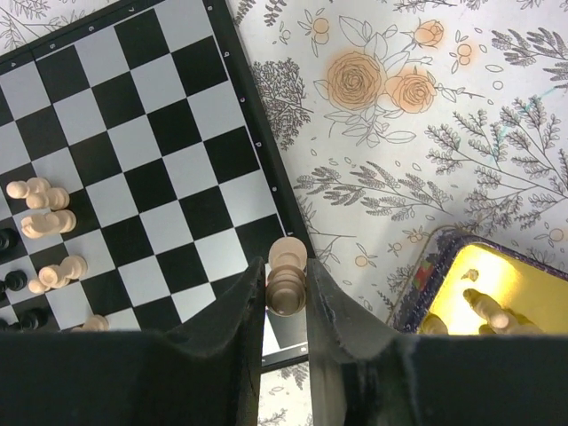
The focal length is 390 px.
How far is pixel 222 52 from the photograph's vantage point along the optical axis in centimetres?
25.7

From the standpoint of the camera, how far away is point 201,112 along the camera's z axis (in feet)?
0.86

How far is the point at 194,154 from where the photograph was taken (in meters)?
0.27

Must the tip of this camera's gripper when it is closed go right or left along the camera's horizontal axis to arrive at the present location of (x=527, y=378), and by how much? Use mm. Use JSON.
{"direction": "right", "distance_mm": 18}

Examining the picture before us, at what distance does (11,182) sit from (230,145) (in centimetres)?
14.8

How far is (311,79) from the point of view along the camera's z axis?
0.878 ft

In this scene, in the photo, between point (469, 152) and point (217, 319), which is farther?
point (469, 152)

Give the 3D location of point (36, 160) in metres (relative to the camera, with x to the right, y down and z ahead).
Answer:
(-0.181, -0.039, 0.282)

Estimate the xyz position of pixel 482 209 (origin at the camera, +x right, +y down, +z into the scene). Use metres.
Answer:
(0.138, -0.003, 0.264)

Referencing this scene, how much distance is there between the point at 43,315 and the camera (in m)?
0.30

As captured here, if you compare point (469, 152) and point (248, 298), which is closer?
point (248, 298)

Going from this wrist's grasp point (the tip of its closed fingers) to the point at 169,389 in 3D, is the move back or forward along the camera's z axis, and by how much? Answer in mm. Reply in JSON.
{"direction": "back", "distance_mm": 113}

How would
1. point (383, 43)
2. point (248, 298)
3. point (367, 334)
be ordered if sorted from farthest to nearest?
point (383, 43)
point (248, 298)
point (367, 334)

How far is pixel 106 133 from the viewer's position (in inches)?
10.75

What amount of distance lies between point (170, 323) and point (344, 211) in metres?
0.15

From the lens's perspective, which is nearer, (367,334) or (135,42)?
(367,334)

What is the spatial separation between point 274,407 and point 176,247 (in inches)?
5.88

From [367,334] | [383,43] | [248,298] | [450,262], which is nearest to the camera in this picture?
[367,334]

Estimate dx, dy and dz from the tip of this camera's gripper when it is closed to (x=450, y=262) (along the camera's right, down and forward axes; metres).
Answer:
(0.095, 0.008, 0.070)

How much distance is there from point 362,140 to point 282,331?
0.15 metres

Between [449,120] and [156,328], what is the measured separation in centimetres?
25.8

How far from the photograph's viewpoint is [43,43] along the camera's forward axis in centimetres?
27.2

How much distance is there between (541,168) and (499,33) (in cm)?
9.4

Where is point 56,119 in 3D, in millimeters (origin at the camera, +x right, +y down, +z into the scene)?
(-163, -67, 276)

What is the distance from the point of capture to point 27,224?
9.72 inches

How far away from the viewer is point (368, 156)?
269 mm

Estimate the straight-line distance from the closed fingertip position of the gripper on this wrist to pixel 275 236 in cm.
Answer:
11.9
